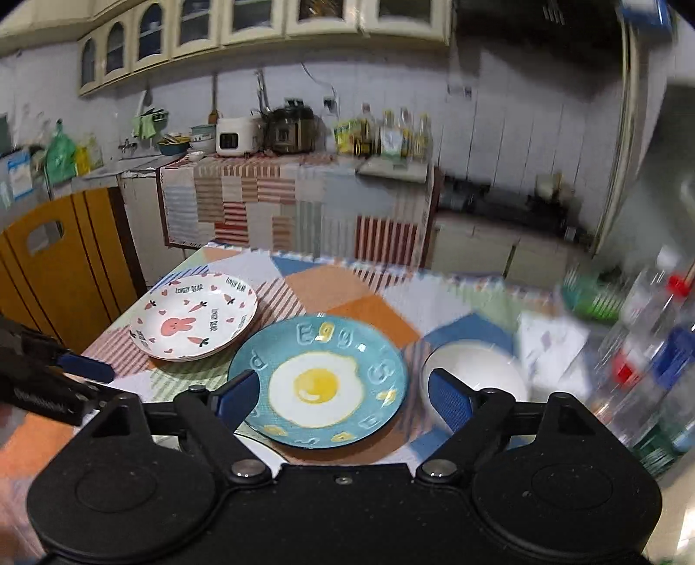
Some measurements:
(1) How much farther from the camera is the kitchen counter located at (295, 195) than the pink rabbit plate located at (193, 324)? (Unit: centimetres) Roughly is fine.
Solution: About 87 cm
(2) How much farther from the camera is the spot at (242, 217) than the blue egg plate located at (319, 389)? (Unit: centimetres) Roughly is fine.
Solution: About 107 cm
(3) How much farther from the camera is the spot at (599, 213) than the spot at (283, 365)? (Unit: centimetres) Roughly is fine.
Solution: About 76 cm
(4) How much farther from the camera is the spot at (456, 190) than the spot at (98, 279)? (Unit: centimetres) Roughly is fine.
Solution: About 72 cm
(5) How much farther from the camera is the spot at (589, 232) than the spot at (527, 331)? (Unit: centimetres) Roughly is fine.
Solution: About 68 cm
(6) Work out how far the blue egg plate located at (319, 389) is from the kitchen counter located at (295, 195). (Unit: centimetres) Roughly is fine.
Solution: About 112 cm
